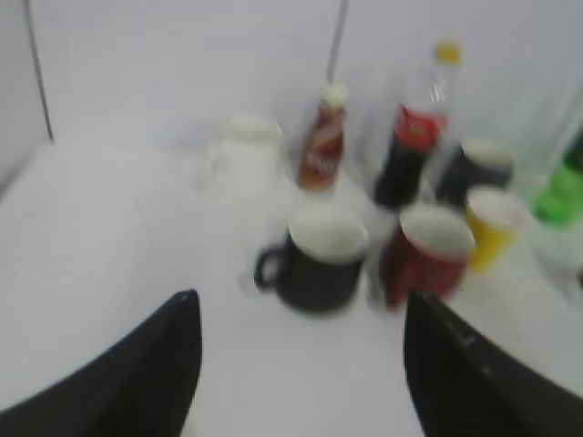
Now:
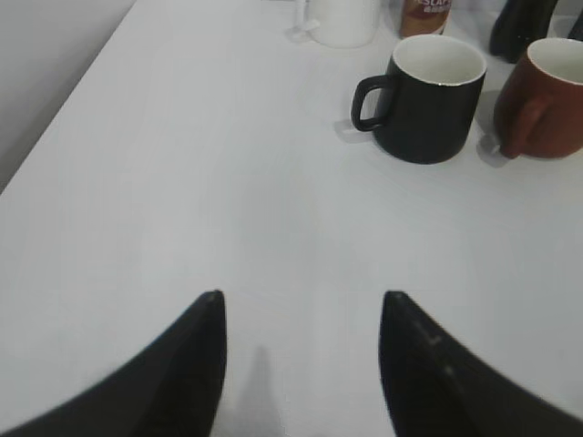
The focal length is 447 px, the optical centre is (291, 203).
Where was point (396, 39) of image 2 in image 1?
[295, 188]
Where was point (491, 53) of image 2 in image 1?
[375, 201]
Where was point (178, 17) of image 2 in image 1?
[90, 162]
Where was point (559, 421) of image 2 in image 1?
on the gripper
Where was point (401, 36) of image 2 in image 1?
[299, 186]
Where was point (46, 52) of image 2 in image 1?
out of view
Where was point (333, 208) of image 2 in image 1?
[238, 373]
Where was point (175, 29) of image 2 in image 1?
[86, 175]
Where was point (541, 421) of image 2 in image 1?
on the gripper
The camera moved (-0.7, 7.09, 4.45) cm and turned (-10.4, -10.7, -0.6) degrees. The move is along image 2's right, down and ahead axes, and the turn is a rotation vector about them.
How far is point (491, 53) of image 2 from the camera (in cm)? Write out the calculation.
Match in image 1: (375, 201)
Lens distortion: small
With the camera's turn undone = (375, 201) rotated by (10.4, 10.7, 0.6) degrees = (469, 118)
Disparity in y = 118 - 53 = 65 px
Pixels from centre = 118 - 203 = -85 px
Depth = (focal length * move down - pixels from centre * move ahead) / disparity = (447 * 7.09 - (-85) * 4.45) / 65 = (3169.23 - (-378.25)) / 65 = 3547.48 / 65 = 54.6 cm
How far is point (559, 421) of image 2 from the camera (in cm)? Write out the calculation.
Match in image 1: it moves with the camera, so can't triangulate
Estimated depth ≈ 6.4 cm
